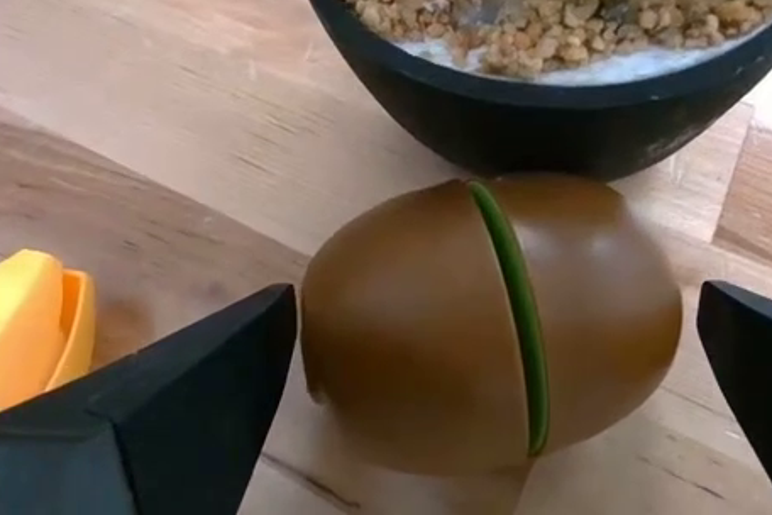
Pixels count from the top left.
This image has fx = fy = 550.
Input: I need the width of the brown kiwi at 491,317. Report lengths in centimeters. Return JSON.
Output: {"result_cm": 6.1}
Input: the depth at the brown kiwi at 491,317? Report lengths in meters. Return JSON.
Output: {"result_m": 0.077}
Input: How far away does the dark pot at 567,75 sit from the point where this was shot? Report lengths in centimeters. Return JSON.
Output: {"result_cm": 8.2}
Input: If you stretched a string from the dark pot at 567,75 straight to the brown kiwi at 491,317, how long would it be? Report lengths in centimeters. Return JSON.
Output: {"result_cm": 3.7}
